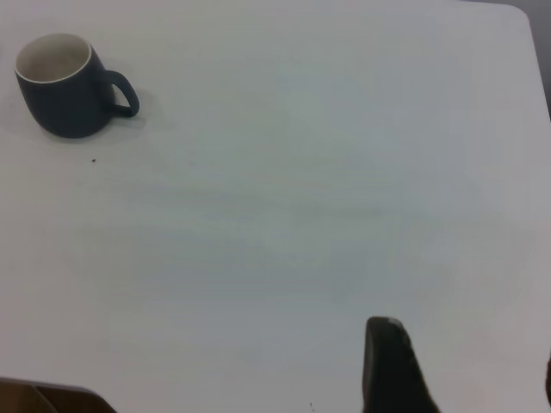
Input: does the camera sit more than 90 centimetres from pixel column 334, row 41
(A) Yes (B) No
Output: (B) No
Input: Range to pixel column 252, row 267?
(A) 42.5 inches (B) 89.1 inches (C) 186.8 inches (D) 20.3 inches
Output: (D) 20.3 inches
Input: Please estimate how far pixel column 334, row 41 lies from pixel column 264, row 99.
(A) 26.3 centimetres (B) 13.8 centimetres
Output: (B) 13.8 centimetres
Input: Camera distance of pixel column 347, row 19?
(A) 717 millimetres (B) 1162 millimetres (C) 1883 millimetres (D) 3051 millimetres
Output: (A) 717 millimetres
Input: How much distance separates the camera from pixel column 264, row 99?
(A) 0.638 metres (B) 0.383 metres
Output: (A) 0.638 metres
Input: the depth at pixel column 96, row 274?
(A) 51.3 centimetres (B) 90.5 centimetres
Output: (A) 51.3 centimetres
